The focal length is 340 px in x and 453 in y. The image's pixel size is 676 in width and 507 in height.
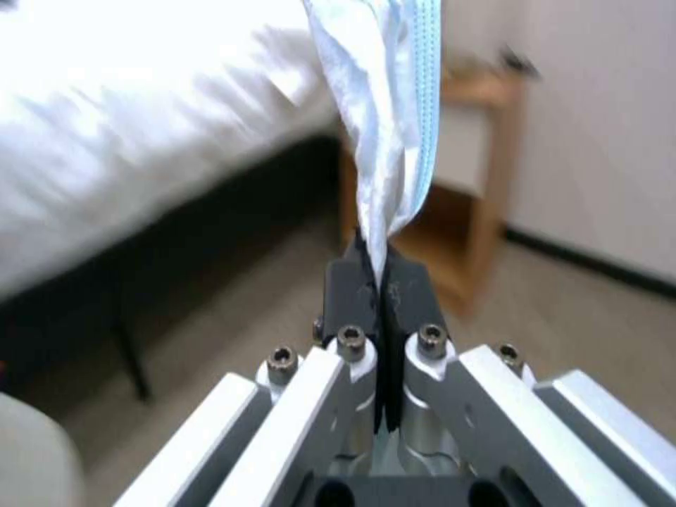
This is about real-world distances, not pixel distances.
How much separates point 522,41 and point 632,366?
0.675 metres

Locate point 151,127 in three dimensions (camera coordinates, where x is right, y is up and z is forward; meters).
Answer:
(-0.302, 0.150, 0.547)

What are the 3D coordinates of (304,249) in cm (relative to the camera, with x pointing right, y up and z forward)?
(-11.9, 0.7, 116.5)

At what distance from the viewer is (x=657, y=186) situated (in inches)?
34.24

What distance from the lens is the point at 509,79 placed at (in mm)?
803

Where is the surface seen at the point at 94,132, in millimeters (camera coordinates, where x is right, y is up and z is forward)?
(-354, 130, 490)

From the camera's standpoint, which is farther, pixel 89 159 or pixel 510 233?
pixel 510 233

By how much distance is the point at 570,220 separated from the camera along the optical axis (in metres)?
1.016

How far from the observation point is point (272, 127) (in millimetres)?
736

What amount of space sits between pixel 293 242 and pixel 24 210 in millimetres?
801

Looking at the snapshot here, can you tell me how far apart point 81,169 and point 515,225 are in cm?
113.5

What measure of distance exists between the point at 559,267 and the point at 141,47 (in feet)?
3.779

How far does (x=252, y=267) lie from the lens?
110.3 centimetres

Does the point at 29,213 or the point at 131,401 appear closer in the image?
the point at 29,213

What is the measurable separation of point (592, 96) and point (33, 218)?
3.880 ft

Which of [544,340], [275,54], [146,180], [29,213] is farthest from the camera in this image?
[544,340]

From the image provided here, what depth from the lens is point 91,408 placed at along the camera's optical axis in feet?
2.461

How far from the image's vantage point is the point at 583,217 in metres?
0.990

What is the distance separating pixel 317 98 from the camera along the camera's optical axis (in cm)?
77.8

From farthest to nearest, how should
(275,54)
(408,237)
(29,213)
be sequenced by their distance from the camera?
(408,237) → (275,54) → (29,213)

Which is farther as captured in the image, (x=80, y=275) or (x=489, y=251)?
(x=489, y=251)

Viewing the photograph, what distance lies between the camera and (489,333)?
87.3cm

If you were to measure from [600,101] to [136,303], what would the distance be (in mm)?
1149
